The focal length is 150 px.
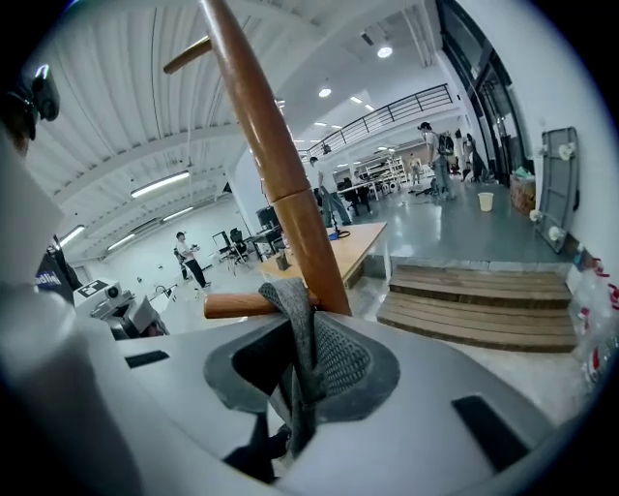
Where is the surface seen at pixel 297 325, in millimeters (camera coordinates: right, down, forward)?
(-8, 55, 93)

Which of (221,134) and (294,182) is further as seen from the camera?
(221,134)

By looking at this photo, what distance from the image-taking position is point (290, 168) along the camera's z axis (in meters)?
0.102

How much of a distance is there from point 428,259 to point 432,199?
231.3 cm

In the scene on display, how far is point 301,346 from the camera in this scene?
0.300 ft

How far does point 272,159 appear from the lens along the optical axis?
100mm

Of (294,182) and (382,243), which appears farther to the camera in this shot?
(382,243)

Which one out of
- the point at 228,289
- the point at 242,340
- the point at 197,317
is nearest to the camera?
the point at 242,340

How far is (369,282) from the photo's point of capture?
1737 millimetres

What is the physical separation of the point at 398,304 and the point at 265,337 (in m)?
1.542

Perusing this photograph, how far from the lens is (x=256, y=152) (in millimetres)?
101

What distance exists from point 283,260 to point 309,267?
41.92 inches

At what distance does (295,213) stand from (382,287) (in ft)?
5.875

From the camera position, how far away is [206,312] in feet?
0.266

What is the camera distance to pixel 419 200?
113.22 inches

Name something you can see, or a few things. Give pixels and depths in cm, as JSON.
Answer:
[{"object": "peg", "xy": [238, 304], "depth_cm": 9.8}, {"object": "pole", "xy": [281, 184], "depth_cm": 10.2}]

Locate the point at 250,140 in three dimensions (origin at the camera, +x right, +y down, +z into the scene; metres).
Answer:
(-0.049, -0.087, 0.102)

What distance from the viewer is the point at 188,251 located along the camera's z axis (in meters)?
3.351
